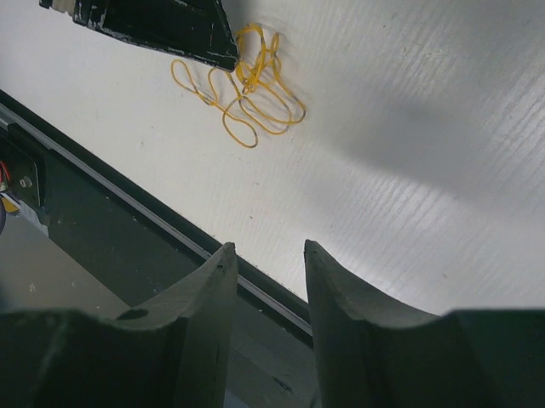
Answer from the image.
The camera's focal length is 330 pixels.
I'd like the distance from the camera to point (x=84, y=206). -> 35.5 centimeters
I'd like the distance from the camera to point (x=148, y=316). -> 7.0 centimeters
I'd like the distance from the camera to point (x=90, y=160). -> 32.9 centimeters
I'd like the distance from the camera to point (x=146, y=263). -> 33.8 centimeters
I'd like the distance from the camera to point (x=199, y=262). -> 30.1 centimeters
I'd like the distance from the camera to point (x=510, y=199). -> 16.4 centimeters
